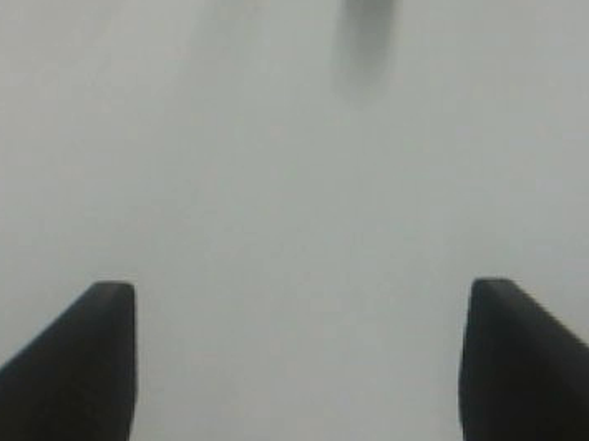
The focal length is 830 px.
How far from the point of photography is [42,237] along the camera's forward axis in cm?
40.7

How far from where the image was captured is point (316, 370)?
1.197 feet

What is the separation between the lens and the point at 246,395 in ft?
1.184

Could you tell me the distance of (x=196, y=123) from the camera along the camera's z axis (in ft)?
1.440

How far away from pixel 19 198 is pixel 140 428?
0.450ft

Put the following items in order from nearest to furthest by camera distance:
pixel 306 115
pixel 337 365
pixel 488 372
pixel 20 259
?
pixel 488 372
pixel 337 365
pixel 20 259
pixel 306 115

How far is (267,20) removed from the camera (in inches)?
18.81

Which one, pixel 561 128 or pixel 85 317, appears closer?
pixel 85 317

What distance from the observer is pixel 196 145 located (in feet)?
1.414

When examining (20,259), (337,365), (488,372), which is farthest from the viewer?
(20,259)

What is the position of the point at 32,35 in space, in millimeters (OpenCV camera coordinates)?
(-154, -108, 479)

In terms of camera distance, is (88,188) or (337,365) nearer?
(337,365)

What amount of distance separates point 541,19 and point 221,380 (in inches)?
10.68

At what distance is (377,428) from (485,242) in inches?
3.97

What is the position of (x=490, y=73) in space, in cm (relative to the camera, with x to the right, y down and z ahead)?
(10.7, -8.0, 44.7)

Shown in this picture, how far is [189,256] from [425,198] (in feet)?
0.385

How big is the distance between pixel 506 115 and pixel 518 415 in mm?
351

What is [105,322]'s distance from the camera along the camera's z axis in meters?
0.103

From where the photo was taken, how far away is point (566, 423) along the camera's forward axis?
8.6 centimetres

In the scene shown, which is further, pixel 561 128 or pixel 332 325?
pixel 561 128

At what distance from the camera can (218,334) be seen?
0.375 m

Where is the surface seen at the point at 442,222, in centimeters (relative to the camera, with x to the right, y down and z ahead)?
(7.1, 0.1, 39.9)

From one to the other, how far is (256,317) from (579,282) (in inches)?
5.74
